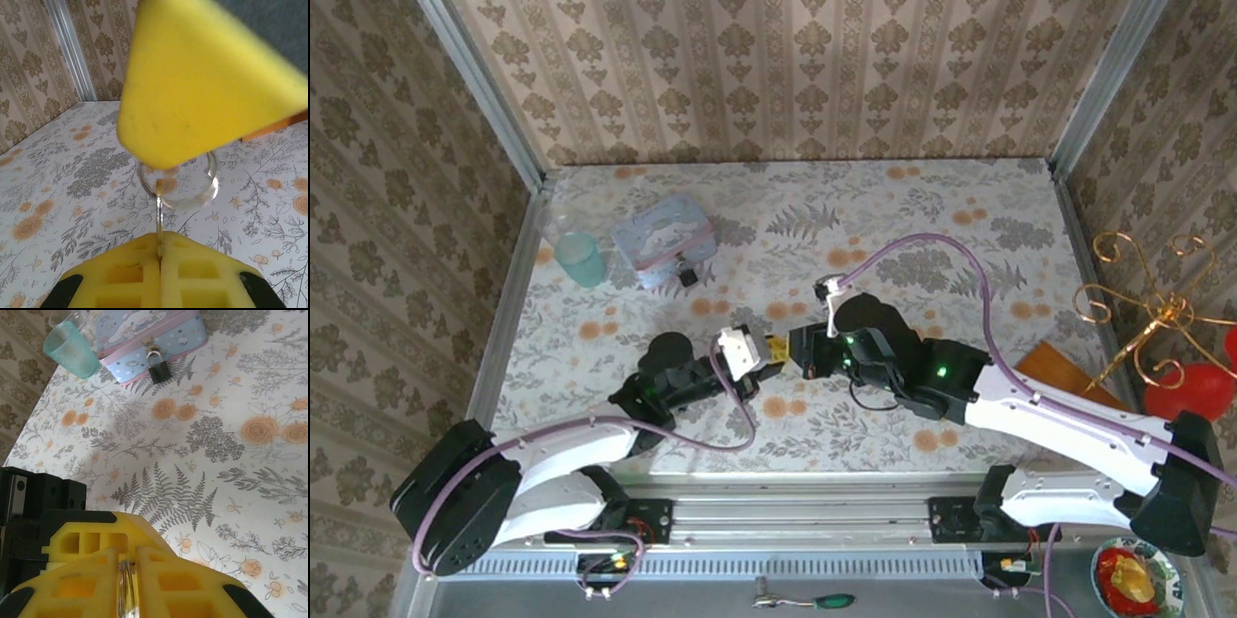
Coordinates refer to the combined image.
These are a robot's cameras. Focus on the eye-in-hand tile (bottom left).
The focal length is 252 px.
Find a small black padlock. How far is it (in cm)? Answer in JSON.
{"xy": [159, 369], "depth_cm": 41.1}
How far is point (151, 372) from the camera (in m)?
0.417
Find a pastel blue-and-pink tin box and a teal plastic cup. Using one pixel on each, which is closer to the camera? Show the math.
Pastel blue-and-pink tin box: pixel (174, 339), depth ≈ 39.4 cm
Teal plastic cup: pixel (70, 350), depth ≈ 47.3 cm
Depths: 39.4 < 47.3
Closer to the camera: pastel blue-and-pink tin box
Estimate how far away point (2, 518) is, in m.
0.141
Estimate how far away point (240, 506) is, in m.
0.289
